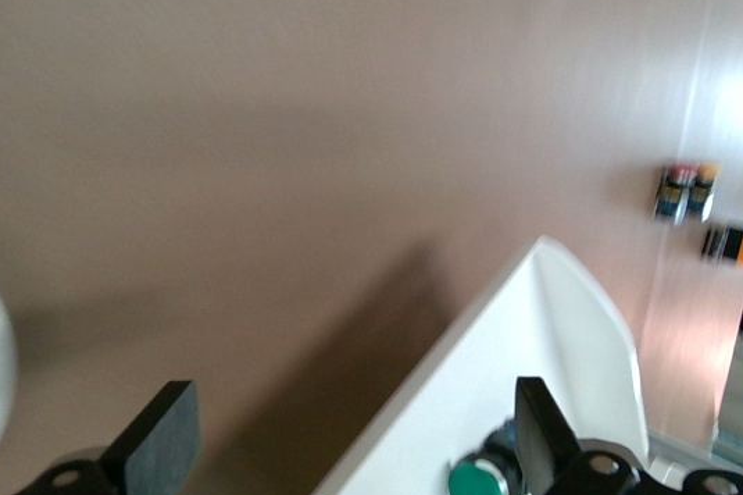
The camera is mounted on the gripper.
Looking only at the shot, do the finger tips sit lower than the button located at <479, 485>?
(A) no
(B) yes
A
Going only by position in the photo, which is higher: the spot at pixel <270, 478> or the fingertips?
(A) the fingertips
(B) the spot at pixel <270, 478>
A
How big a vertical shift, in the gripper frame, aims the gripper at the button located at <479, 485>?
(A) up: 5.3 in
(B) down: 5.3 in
B
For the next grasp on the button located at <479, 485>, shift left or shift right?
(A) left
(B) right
B
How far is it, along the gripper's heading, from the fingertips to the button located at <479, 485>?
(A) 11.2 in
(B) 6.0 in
B
